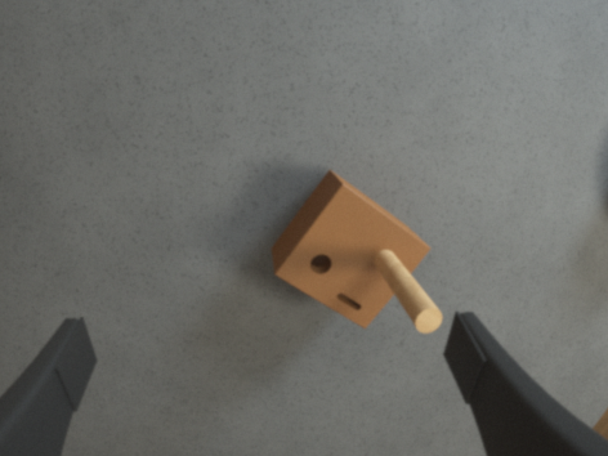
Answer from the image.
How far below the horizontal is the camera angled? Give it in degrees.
approximately 71 degrees

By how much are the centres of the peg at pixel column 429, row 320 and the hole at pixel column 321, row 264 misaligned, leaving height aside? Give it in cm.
approximately 3.5 cm

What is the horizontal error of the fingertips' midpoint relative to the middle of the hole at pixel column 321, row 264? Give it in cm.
approximately 3.7 cm

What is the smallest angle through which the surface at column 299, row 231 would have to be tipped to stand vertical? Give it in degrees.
approximately 1 degree

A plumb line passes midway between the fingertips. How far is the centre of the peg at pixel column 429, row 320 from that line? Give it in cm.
approximately 6.8 cm

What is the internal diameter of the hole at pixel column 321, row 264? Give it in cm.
approximately 1.1 cm

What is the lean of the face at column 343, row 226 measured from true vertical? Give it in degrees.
approximately 90 degrees

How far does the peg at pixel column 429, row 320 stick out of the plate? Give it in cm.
approximately 6.5 cm

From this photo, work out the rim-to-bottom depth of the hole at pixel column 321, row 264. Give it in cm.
approximately 1.0 cm

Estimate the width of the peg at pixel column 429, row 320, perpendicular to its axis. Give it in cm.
approximately 1.2 cm

